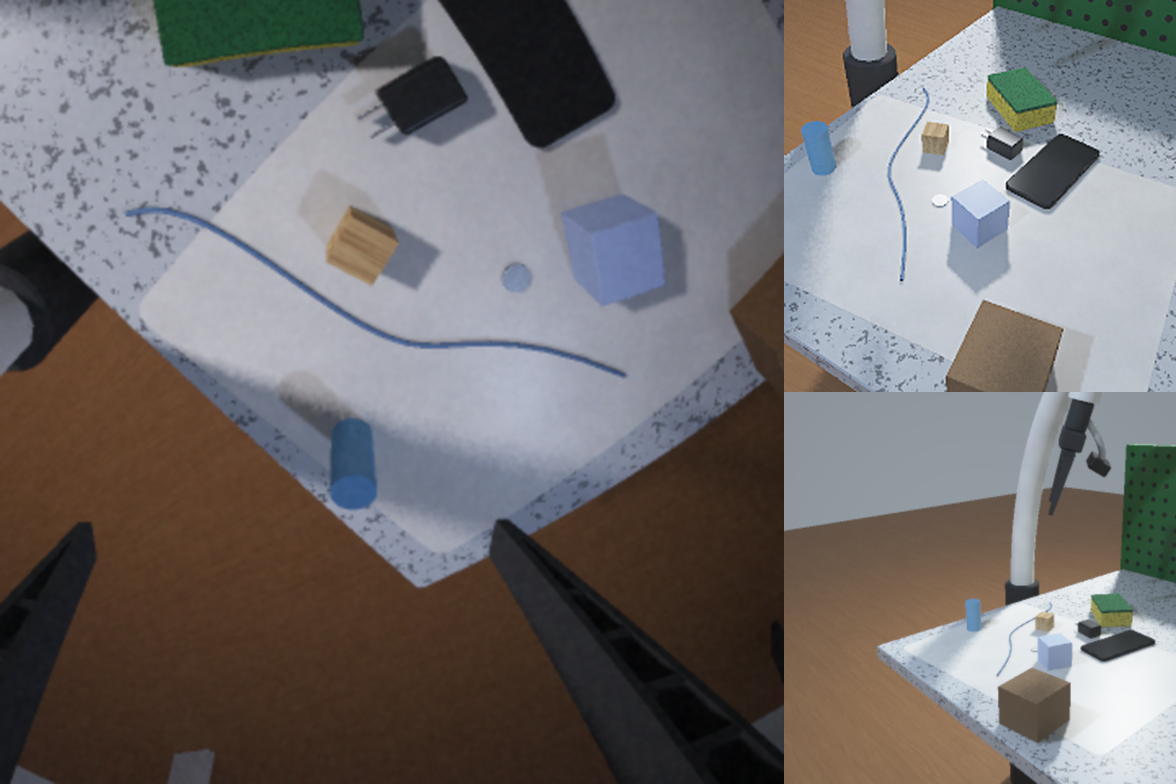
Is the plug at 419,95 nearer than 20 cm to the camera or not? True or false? False.
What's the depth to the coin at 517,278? 35.4 cm.
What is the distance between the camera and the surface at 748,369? 41.9 cm.
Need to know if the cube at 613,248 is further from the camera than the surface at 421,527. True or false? False.
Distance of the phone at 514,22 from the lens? 26.0 cm.
